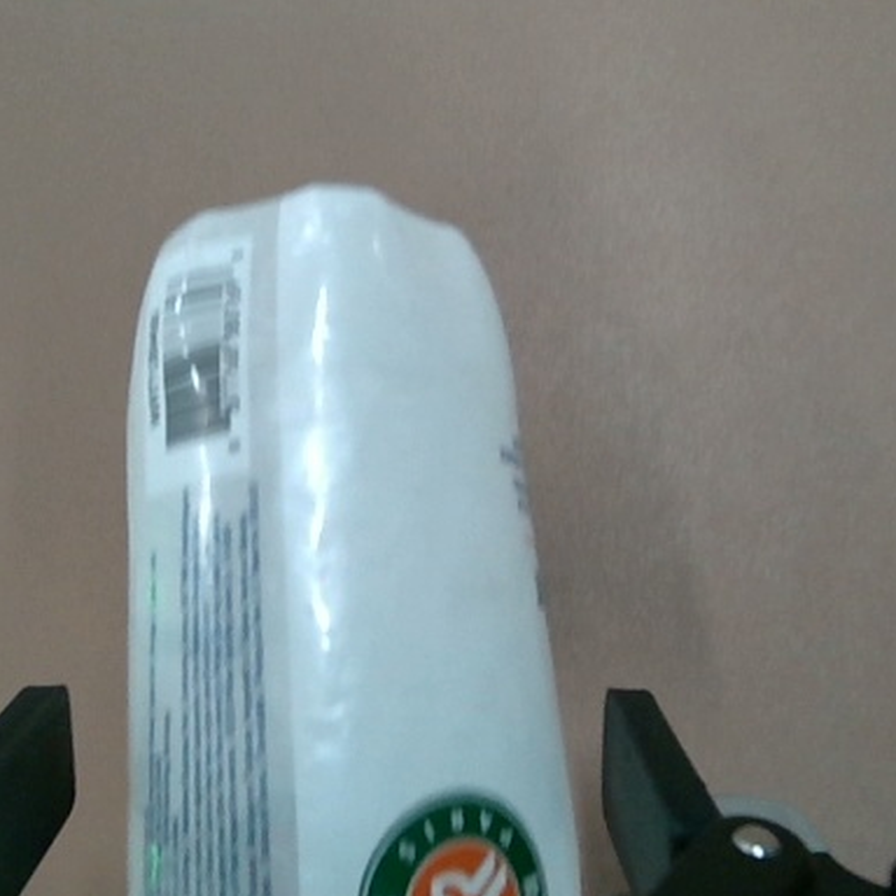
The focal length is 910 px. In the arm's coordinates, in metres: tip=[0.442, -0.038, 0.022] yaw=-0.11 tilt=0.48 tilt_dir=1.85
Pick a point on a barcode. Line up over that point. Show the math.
Barcode: at (204, 302)
Going straight down, the gripper lands at: (337, 741)
Gap right in the picture ~ -0.010 m
Gap up in the picture ~ 0.066 m
Picture right, in the arm's axes = (cos(yaw), sin(yaw)) = (cos(-0.11), sin(-0.11)) = (0.994, -0.110)
Picture up, in the arm's axes = (-sin(yaw), cos(yaw)) = (0.110, 0.994)
Move = gap right * picture right + gap up * picture up = -0.010 * (0.994, -0.110) + 0.066 * (0.110, 0.994) = (-0.003, 0.067) m
Goal = tip + move = (0.442, -0.038) + (-0.003, 0.067) = (0.439, 0.029) m
Length of the move = sqrt((-0.003)**2 + 0.067**2) = 0.067 m
Lined up before moving (within 0.02 m)? 0.067 >= 0.02, so no
